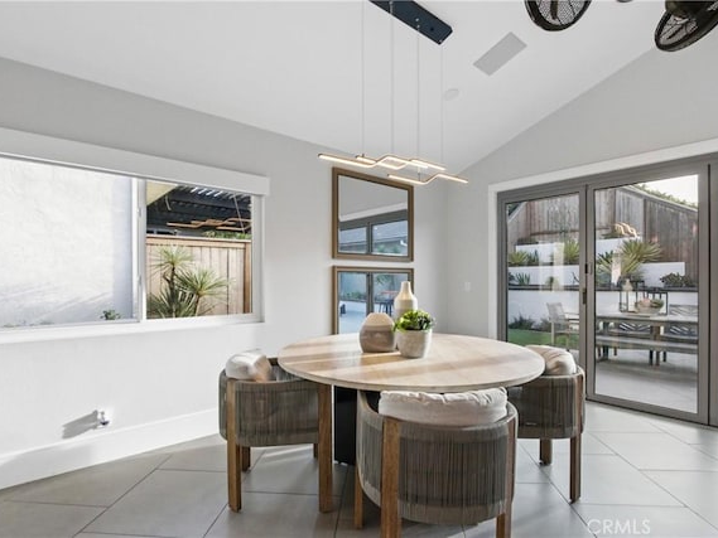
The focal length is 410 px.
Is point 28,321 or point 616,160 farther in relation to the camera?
point 616,160

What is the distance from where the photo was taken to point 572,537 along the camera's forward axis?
1.83 metres

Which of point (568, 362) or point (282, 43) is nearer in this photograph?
point (568, 362)

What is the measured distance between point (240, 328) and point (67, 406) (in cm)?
119

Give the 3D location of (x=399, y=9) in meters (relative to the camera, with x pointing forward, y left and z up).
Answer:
(2.57, -0.25, 1.64)

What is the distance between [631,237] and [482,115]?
1.72m

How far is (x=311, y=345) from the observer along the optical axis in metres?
2.46

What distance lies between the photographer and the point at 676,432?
304 cm

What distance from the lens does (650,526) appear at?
6.22ft

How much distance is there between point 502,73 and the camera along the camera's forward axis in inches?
132

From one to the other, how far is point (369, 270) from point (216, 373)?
5.86 ft

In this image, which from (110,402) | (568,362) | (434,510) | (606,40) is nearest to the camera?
(434,510)

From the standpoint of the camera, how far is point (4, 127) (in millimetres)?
2254

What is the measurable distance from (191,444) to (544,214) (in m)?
3.81

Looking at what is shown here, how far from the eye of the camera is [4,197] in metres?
2.36

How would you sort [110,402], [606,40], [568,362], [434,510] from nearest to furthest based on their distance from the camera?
[434,510] → [568,362] → [110,402] → [606,40]

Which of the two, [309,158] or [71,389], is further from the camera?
[309,158]

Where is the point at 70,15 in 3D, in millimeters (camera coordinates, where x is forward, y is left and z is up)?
(2166, 1543, 1354)

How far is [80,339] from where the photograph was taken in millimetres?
2511

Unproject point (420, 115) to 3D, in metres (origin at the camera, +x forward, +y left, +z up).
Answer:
(3.70, -0.56, 1.40)

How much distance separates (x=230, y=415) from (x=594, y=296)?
11.1 feet

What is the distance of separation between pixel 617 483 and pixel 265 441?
1.97 meters

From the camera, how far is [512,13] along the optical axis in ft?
9.13
